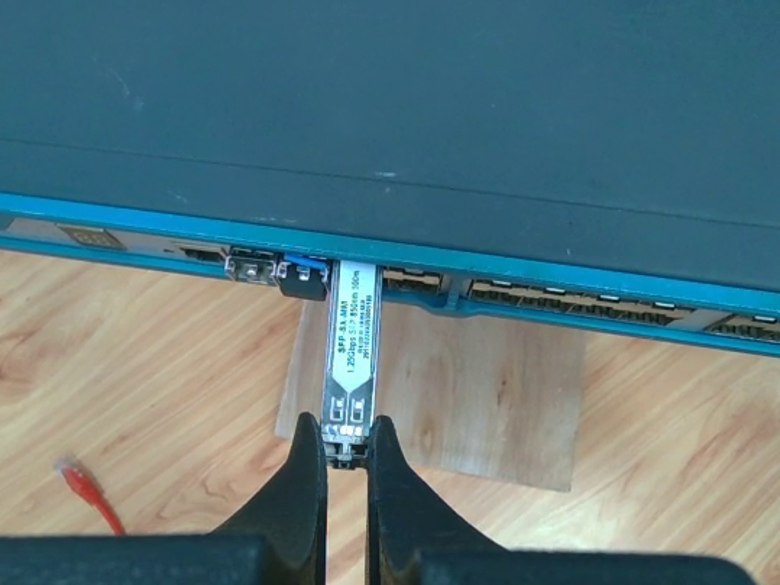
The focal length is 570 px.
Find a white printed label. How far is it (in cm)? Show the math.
Position in the image: (353, 355)
Edge pixels: (350, 391), (359, 264)
Size in pixels = √((359 - 350)² + (391 - 264)²) = 127 px
Real size ≈ 3.3 cm
Depth = focal length × real size / size in pixels = 570 × 3.3 / 127 = 14.8 cm
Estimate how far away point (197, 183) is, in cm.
14.6
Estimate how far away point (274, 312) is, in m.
0.46
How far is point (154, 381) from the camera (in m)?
0.45
